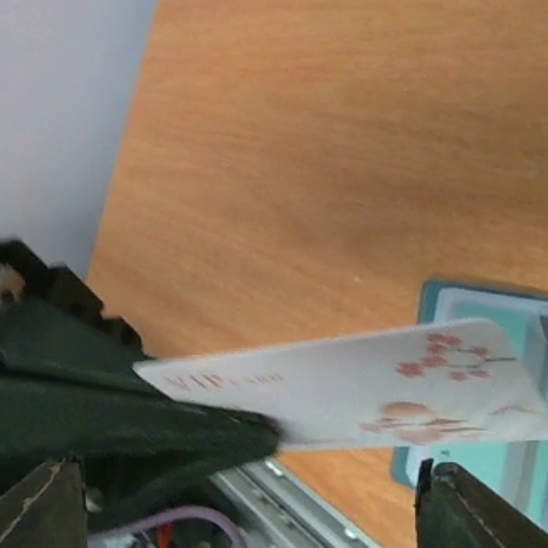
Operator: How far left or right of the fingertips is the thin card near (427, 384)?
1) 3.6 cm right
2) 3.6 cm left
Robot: 1) 3.6 cm right
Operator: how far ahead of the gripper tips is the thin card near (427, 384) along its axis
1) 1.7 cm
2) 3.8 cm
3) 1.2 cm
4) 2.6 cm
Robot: 2) 3.8 cm
